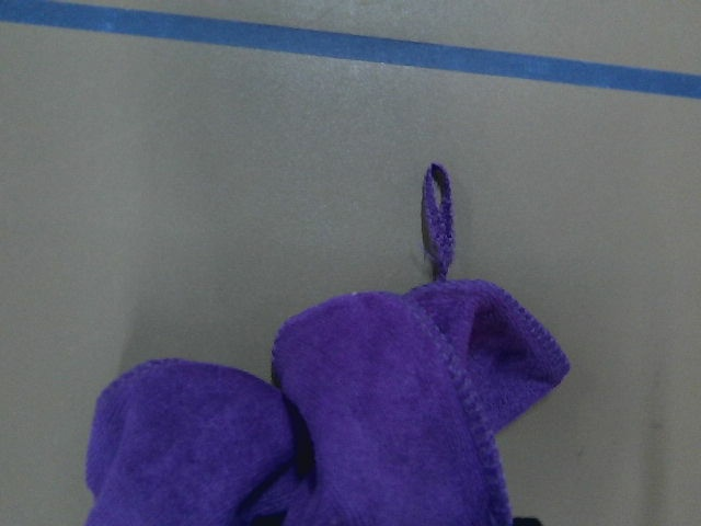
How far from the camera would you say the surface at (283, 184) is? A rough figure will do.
19 cm.
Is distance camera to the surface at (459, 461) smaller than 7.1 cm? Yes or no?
No.
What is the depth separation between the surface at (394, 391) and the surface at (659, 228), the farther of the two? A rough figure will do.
6 cm.
